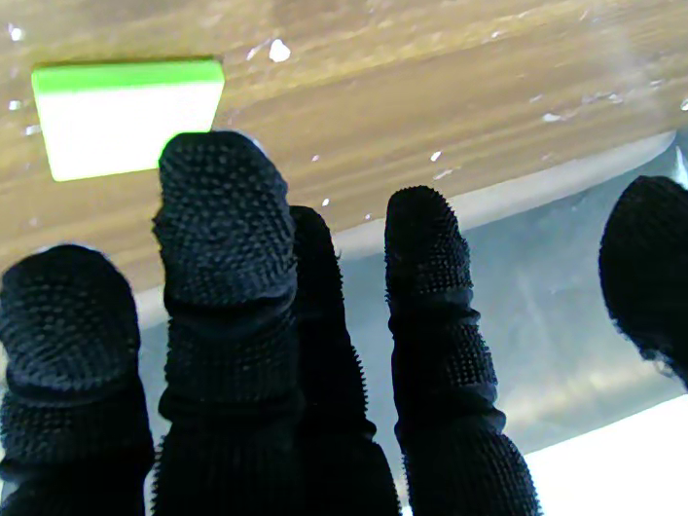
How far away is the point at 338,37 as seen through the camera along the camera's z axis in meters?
0.165

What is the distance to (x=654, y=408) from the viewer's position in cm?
45.4

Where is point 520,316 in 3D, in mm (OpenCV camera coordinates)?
(147, 49, 465)

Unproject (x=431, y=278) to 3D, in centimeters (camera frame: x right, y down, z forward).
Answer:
(1.8, 0.4, 11.4)

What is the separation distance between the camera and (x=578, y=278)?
47.5 centimetres

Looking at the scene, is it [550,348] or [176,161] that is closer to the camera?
[176,161]

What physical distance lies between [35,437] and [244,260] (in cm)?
4.3

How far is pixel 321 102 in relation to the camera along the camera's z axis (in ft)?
0.671

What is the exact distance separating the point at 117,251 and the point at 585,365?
378mm

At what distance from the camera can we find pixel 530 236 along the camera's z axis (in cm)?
48.1

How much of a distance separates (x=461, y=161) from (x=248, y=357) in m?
0.305

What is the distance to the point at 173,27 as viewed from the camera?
5.32 inches

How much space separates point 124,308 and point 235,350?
0.68 inches

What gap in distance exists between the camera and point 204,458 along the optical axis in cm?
7.0

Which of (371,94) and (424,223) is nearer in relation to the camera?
(424,223)

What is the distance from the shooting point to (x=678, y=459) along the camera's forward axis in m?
0.453

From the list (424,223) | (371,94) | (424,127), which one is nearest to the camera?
(424,223)

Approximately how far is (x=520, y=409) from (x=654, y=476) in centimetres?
11.8

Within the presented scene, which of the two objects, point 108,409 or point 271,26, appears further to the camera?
point 271,26

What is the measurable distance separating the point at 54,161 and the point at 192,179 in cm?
12.4

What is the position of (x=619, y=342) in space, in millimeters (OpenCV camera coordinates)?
(227, 70, 463)

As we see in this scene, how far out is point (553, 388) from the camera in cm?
45.4

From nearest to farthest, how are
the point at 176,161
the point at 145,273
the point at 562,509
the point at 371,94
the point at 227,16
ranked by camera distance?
the point at 176,161
the point at 227,16
the point at 371,94
the point at 145,273
the point at 562,509
